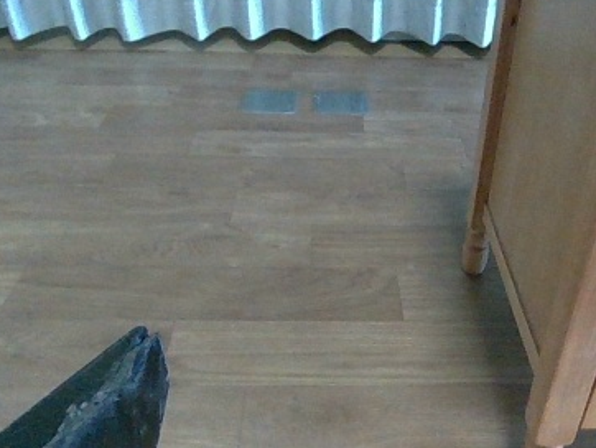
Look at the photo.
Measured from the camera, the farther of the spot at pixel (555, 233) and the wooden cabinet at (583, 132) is the spot at pixel (555, 233).
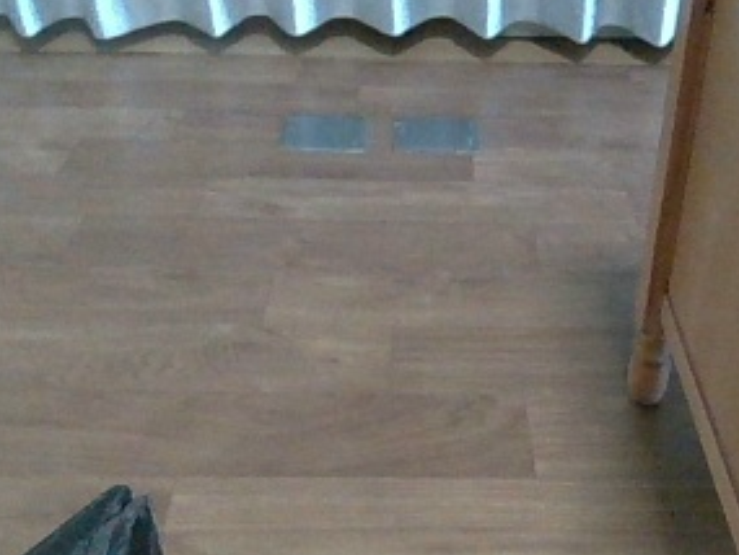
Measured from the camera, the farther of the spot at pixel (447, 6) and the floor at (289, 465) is the spot at pixel (447, 6).
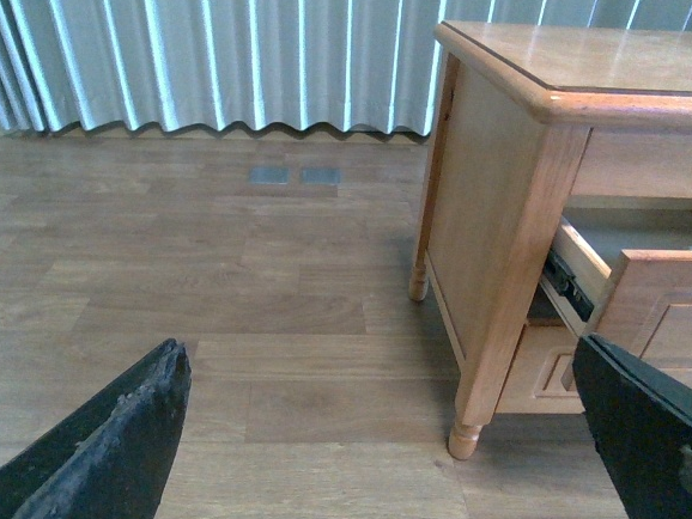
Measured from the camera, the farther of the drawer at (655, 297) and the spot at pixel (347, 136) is the spot at pixel (347, 136).
